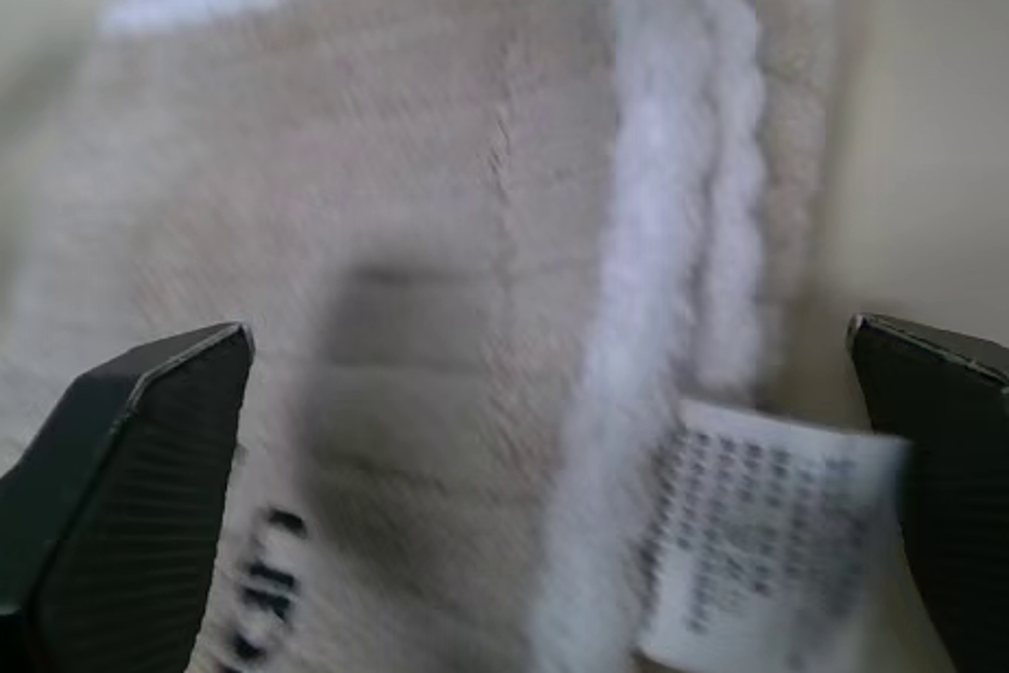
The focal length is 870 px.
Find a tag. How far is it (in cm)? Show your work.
Location: (772, 536)
Edges: (654, 534), (873, 573)
Size in the image = √((873 − 654)² + (573 − 534)²) = 222 px
True size ≈ 2.1 cm
Distance = focal length × true size / size in the image = 870 × 2.1 / 222 = 8.2 cm
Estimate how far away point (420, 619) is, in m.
0.103
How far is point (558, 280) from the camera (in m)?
0.105
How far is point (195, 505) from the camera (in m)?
0.082
